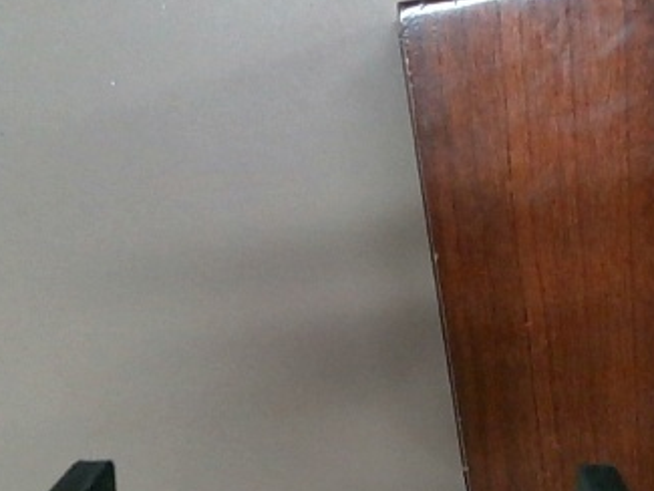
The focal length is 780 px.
> How far away from the viewer does the spot at pixel [485, 149] sit in cm?
33.3 cm.
> Checking: how far is the spot at pixel [514, 385] from the spot at pixel [365, 375] in cm?
23.8 cm.
> Can you measure the spot at pixel [389, 337] to the spot at pixel [485, 149] in cm?
27.0 cm.
> Which is further off, the spot at pixel [67, 11] or the spot at pixel [514, 385]?
The spot at pixel [67, 11].
> i need the depth for the spot at pixel [632, 487]
Report lengths in cm.
36.8 cm.
> What is the distance between the camera and the spot at pixel [570, 176] in cm?
33.3 cm.
